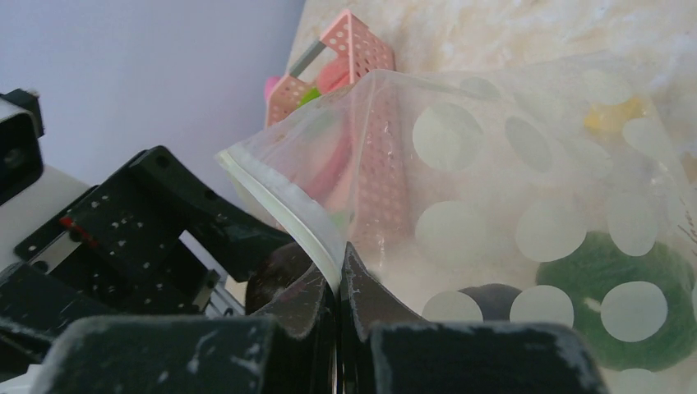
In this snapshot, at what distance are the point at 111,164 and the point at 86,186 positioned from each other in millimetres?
548

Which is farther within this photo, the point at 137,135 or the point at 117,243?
the point at 137,135

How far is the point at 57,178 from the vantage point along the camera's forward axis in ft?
0.589

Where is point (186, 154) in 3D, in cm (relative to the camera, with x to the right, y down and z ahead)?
(-33.1, -9.1, 72.1)

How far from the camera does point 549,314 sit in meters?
0.213

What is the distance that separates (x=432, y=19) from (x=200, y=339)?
0.481 meters

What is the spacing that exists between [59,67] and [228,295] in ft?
1.608

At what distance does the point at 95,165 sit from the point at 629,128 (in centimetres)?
75.6

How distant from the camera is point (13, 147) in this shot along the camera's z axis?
5.92 inches

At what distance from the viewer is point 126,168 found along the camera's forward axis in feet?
0.633

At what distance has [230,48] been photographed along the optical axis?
2.463 ft

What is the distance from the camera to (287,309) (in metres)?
0.080

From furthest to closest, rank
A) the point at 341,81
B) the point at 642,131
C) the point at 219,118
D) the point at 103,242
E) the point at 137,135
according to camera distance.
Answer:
the point at 219,118 > the point at 137,135 > the point at 341,81 > the point at 642,131 > the point at 103,242

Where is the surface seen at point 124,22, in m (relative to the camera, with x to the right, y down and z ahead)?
(-0.407, -0.321, 0.636)

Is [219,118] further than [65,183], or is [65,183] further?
[219,118]

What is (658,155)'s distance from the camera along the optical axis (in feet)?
0.713

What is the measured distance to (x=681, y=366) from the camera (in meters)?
0.188
